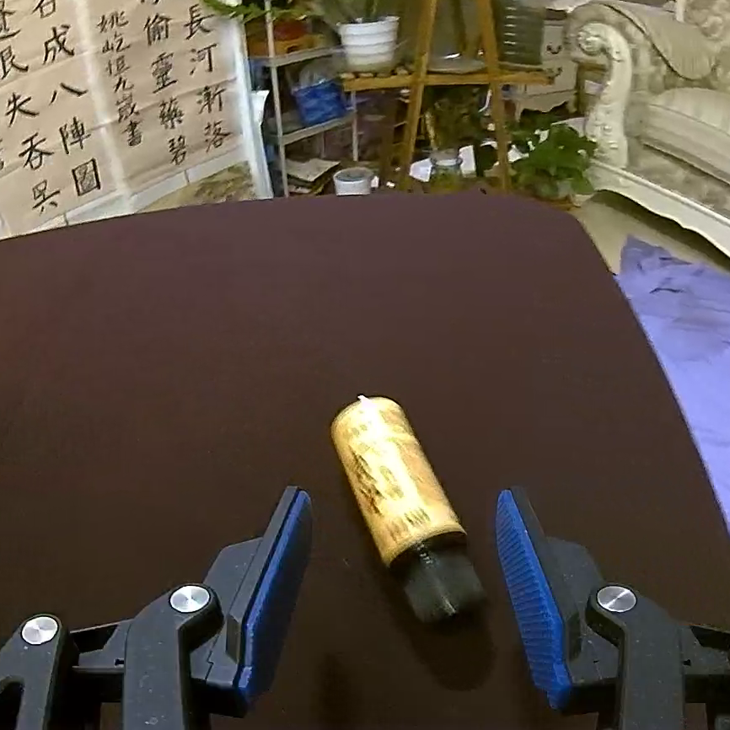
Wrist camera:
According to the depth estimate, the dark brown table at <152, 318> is 9.0 inches from the camera.
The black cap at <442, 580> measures 0.7 inches across.
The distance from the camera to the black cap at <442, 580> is 4.9 inches.
